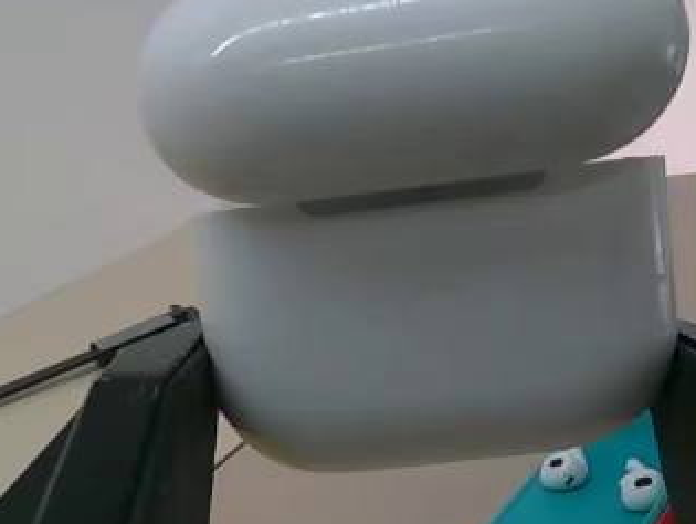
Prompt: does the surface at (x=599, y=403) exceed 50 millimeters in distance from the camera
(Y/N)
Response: Y

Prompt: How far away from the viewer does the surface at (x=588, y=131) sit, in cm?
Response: Around 7.8 centimeters.

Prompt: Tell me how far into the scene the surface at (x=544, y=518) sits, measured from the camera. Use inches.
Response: About 12.3 inches.

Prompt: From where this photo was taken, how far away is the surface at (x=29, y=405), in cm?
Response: Approximately 54.6 centimeters.

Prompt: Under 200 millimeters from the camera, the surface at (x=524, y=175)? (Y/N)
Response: Y

